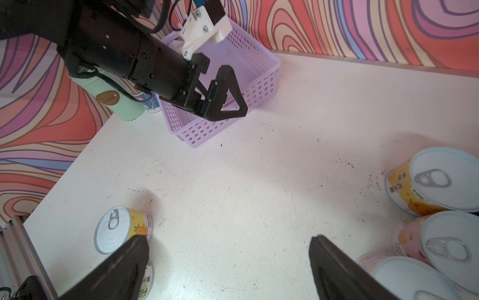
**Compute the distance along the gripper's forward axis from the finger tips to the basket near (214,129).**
0.301m ahead.

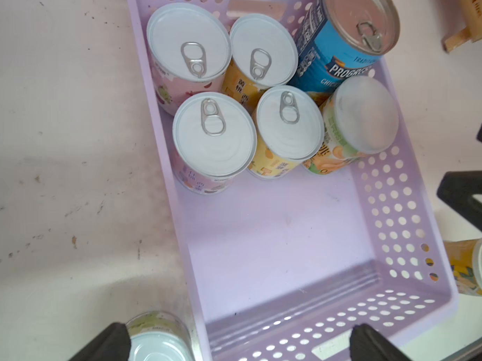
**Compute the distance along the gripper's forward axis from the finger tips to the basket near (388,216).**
0.191m ahead.

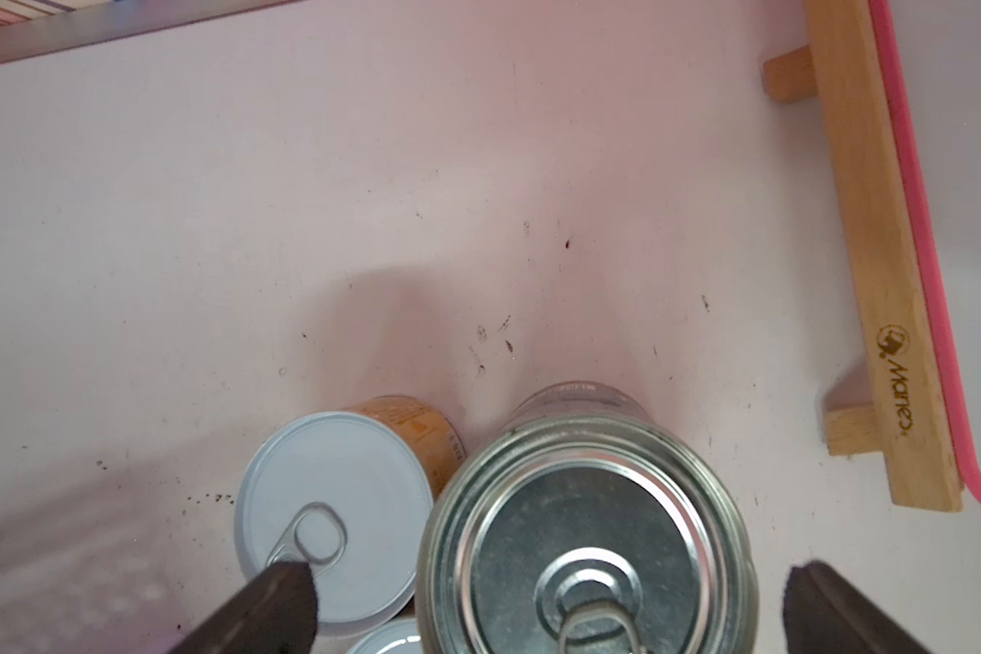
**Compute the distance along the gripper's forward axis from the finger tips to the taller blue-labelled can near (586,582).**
0.022m ahead.

